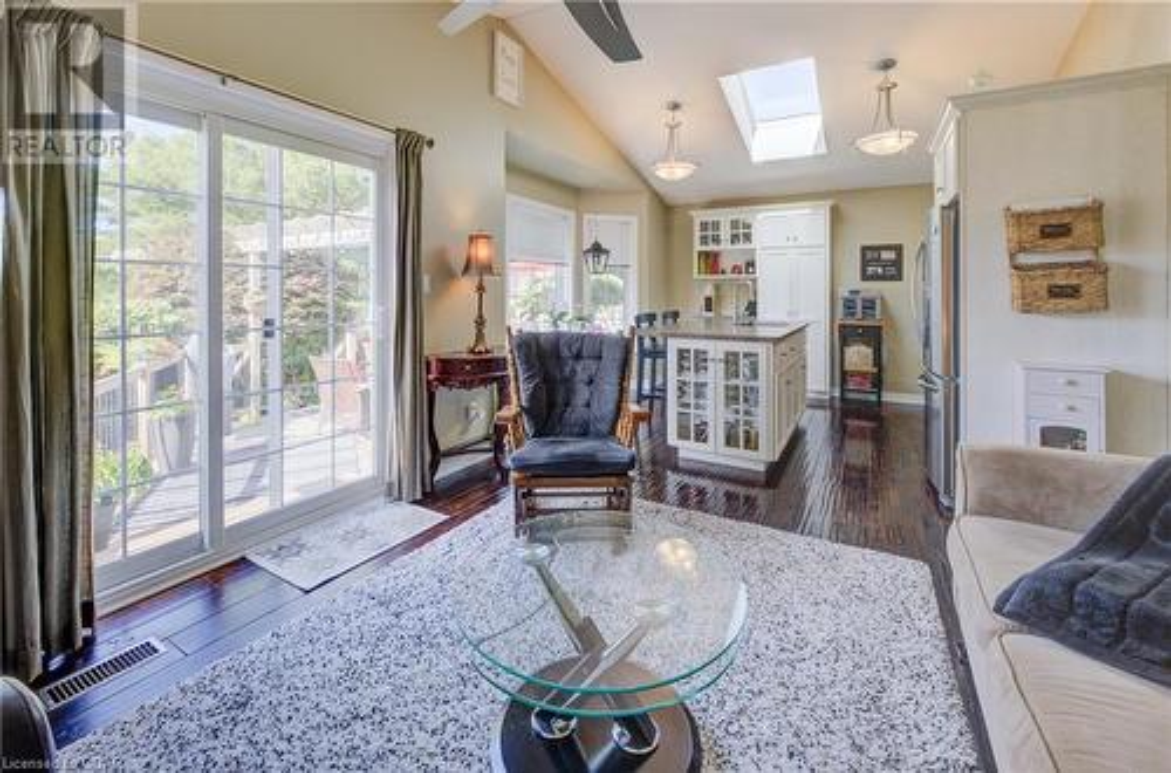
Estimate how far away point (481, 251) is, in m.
3.910
